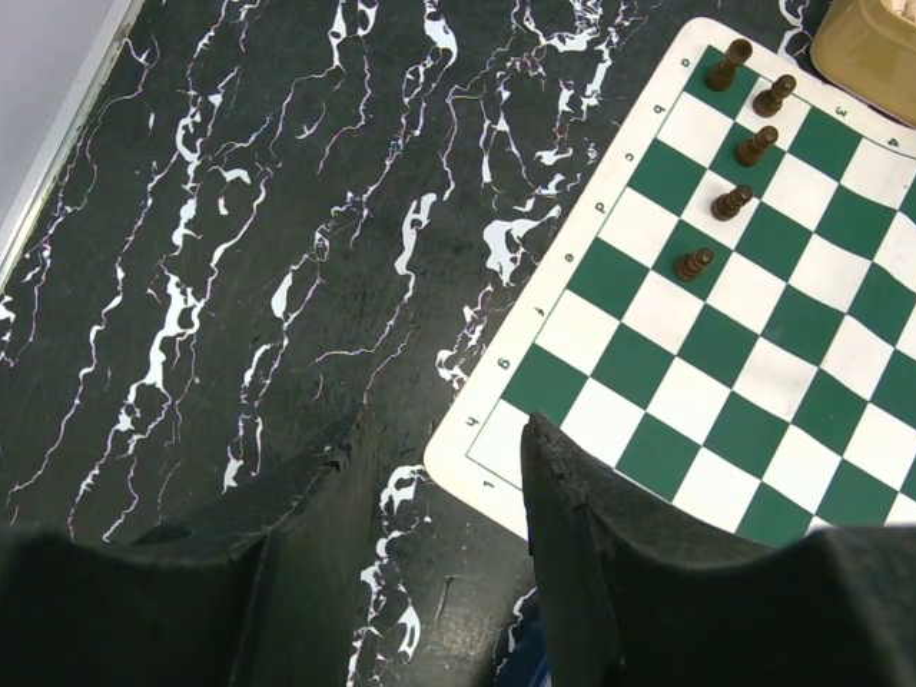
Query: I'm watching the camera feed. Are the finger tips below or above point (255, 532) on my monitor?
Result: In the shot, the finger tips are above point (255, 532).
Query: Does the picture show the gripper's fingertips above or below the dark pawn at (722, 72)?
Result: The gripper's fingertips appear below the dark pawn at (722, 72) in the picture.
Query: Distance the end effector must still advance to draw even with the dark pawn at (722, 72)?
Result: 283 mm along the approach axis.
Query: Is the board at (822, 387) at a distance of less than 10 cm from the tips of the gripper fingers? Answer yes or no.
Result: no
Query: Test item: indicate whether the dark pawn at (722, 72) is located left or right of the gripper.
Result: Right, I think.
